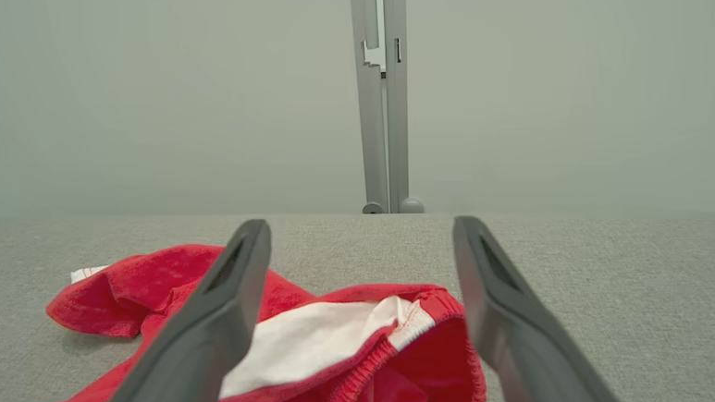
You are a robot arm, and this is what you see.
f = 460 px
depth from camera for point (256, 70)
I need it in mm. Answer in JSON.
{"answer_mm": 703}

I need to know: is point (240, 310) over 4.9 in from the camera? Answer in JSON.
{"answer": false}

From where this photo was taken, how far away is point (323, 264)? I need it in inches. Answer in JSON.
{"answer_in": 14.9}

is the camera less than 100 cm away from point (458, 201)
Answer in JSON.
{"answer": true}

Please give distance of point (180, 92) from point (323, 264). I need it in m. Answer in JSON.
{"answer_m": 0.497}

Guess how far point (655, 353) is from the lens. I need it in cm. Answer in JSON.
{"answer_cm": 27.6}

